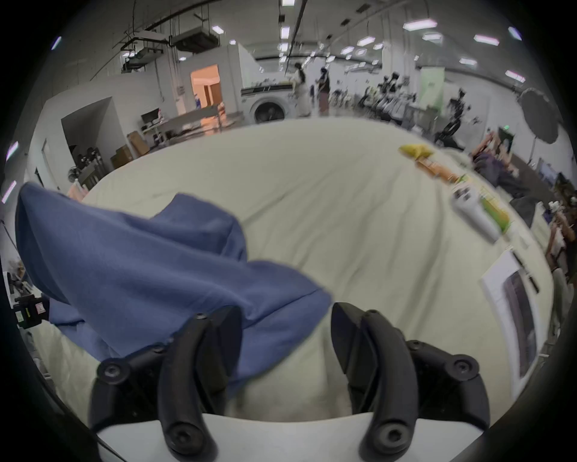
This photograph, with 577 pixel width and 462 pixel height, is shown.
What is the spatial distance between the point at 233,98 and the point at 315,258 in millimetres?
7003

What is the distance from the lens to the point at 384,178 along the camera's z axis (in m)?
0.289

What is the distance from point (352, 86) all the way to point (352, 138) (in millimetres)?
7858

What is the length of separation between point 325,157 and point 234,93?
675.7 centimetres

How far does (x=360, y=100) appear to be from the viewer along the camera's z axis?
5.514 meters

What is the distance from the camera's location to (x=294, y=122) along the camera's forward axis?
27.28 inches

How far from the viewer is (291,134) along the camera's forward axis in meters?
0.517

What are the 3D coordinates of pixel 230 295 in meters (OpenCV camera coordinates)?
(-0.064, 0.070, 0.172)

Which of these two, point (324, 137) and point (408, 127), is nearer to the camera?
point (324, 137)

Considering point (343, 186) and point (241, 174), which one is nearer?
point (343, 186)

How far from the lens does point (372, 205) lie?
23.2 cm

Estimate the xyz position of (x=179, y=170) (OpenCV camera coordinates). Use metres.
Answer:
(-0.306, -0.170, 0.397)

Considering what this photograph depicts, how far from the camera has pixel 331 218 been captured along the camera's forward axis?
0.220 metres

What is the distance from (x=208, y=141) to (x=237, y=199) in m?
0.527

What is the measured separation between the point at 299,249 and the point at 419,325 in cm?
15.1

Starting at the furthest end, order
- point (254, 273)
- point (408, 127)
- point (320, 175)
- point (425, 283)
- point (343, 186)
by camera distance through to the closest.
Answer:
1. point (408, 127)
2. point (320, 175)
3. point (343, 186)
4. point (254, 273)
5. point (425, 283)

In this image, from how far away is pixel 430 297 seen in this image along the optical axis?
0.418 feet

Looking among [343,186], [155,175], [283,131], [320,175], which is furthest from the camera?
[283,131]

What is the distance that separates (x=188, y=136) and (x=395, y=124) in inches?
235.75

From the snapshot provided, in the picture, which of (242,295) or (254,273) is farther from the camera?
(254,273)

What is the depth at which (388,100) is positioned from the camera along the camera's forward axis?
308.7 centimetres

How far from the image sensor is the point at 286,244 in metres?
0.196

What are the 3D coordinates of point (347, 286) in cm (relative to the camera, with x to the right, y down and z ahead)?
(5.7, 5.3, 15.4)
